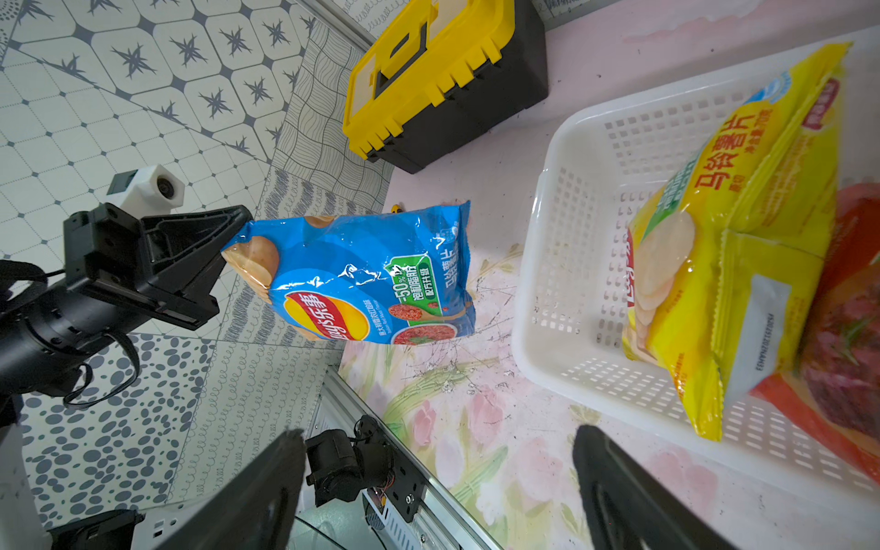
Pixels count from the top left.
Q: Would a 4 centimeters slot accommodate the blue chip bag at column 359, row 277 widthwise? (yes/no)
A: No
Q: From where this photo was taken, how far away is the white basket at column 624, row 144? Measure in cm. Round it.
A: About 33 centimeters
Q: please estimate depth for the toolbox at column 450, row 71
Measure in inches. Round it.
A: About 17 inches
